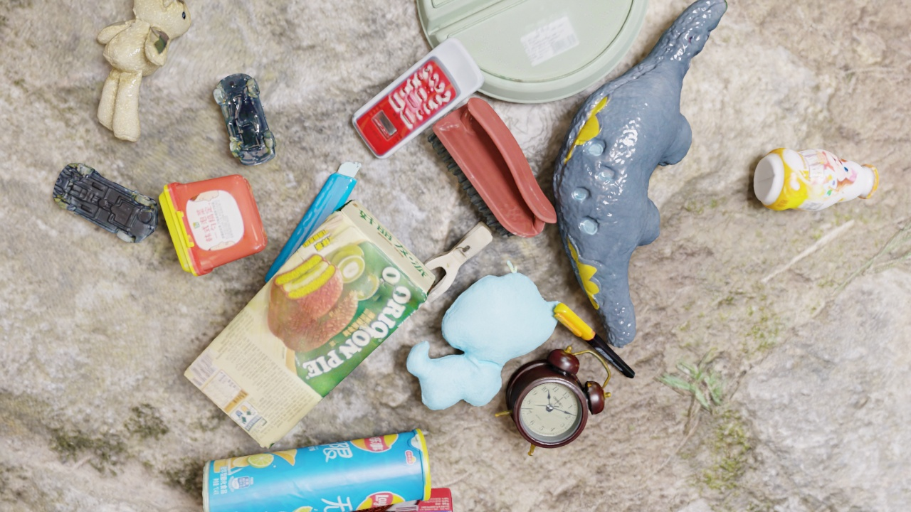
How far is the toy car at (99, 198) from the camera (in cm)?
64.9
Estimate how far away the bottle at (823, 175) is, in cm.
65.5
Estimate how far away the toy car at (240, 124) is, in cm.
64.5
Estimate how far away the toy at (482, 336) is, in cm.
66.4
